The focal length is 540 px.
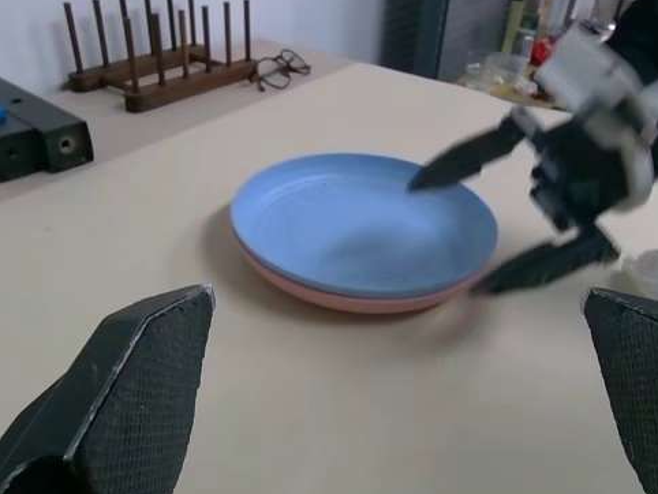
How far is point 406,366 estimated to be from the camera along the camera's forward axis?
301mm

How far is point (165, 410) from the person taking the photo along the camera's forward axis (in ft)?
0.262

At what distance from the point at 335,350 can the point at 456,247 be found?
0.133m

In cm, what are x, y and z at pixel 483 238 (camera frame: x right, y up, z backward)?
(10.9, 0.6, -37.4)

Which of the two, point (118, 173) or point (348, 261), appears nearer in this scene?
point (348, 261)

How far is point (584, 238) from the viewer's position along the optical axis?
30.6cm

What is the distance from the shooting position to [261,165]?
0.502 m

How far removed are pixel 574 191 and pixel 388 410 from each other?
0.170 m

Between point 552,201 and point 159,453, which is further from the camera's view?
point 552,201

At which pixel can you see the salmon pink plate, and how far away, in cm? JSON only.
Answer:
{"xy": [321, 296], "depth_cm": 31.5}

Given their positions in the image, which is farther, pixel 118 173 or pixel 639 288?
pixel 118 173

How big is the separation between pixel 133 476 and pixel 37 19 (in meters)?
0.685

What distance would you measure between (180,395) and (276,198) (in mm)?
352

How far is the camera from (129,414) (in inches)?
2.69

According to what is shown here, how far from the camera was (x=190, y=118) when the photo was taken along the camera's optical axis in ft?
1.987

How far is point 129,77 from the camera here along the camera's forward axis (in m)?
0.687

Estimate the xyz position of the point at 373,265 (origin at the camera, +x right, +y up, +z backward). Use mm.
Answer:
(31, -14, -371)

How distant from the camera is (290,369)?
294mm
